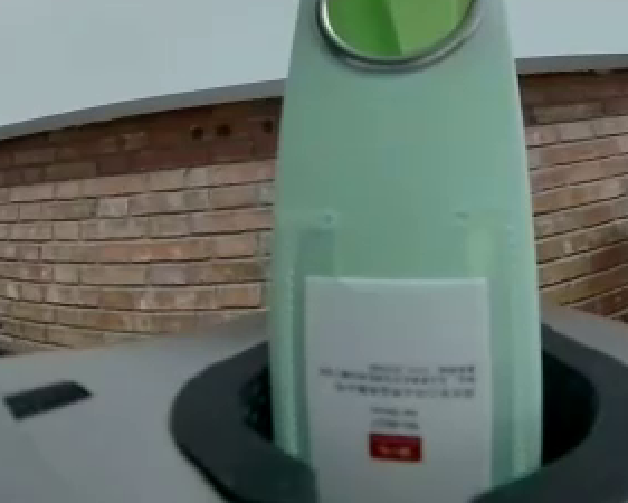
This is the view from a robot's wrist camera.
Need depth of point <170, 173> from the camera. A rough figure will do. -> 35 inches.
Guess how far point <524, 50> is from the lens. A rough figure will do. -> 22 inches.
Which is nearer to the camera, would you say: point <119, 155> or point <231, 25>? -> Point <231, 25>.
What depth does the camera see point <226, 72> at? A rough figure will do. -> 28 inches.
